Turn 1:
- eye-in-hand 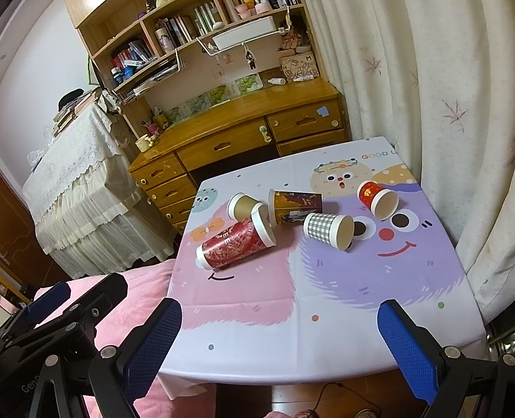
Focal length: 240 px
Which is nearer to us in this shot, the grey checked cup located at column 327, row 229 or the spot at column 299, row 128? The grey checked cup located at column 327, row 229
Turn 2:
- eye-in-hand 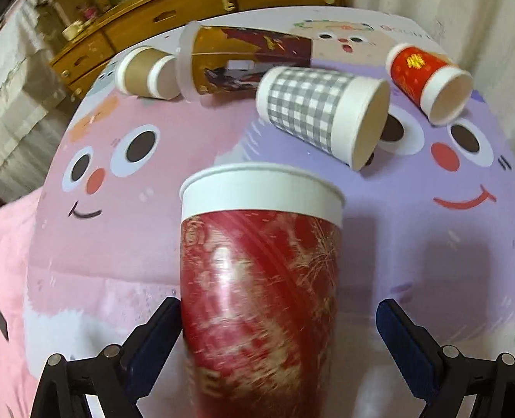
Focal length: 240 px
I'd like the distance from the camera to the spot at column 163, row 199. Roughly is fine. 22 cm
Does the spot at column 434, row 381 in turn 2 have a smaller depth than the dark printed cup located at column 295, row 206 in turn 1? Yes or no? Yes
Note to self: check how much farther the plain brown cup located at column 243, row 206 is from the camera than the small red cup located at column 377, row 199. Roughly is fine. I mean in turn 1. 16 cm
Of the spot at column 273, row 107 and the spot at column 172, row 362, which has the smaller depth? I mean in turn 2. The spot at column 172, row 362
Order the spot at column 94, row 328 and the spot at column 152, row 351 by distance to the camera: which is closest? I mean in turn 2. The spot at column 152, row 351
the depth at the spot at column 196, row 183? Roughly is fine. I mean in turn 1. 171 cm
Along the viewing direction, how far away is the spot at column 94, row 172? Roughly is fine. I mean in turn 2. 26 cm
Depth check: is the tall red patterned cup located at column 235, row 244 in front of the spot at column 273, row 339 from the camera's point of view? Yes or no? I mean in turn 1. No
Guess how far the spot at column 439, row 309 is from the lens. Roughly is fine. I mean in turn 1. 35 cm
